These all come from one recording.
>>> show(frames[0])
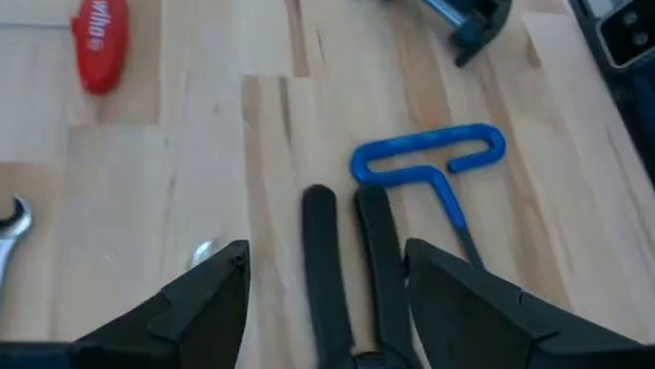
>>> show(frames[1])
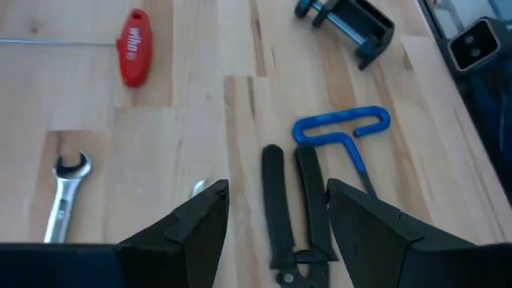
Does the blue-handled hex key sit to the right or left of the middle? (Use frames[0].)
right

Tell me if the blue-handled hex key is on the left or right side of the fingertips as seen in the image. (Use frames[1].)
right

